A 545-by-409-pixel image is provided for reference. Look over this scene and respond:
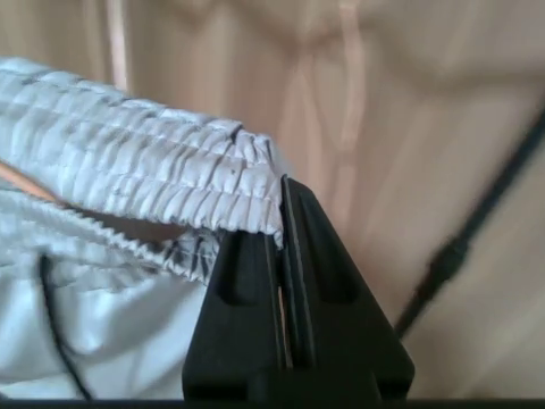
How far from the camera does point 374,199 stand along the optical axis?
65.5cm

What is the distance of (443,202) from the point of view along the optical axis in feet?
2.082

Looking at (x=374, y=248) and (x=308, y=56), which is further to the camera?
(x=374, y=248)

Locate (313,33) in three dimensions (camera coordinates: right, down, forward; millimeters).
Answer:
(54, -227, 492)

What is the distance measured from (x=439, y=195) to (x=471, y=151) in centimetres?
9.2

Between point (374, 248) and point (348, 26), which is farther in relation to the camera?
point (374, 248)

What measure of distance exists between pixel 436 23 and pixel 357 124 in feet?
0.541

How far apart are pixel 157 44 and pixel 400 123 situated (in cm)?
37.9

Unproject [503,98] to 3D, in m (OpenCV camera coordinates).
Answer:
(0.300, -0.139, 0.499)

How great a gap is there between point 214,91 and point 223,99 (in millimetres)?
19

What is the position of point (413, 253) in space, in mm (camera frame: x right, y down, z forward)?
(270, 95, 728)

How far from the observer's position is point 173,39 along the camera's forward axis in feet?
1.741

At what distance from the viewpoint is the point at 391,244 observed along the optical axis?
0.720 metres

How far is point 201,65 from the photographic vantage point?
21.71 inches

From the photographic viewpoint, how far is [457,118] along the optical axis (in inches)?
20.90

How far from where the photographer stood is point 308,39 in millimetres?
498

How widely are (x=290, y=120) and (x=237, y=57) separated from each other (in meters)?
0.125

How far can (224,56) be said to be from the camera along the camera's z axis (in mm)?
535

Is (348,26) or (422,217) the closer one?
(348,26)

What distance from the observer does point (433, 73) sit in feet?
1.629

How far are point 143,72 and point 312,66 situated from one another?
26.7cm
